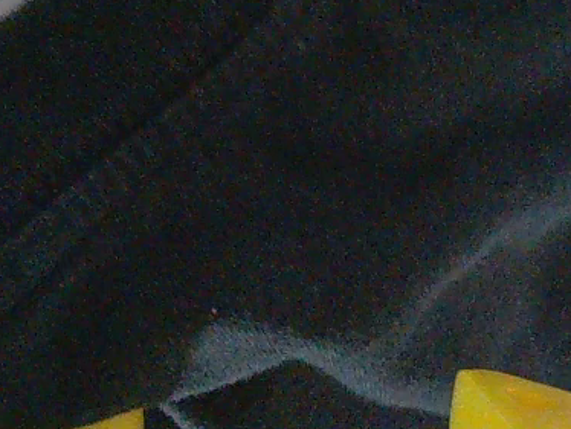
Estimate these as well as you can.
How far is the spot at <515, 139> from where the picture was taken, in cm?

11.2 centimetres, roughly.

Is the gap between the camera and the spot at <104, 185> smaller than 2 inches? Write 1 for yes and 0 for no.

0

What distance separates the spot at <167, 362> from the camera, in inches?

That's 3.2 inches.

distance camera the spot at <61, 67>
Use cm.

It's 6.9 centimetres away.

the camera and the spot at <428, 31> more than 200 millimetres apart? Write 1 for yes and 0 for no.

0

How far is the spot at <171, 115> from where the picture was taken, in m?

The depth is 0.076 metres.

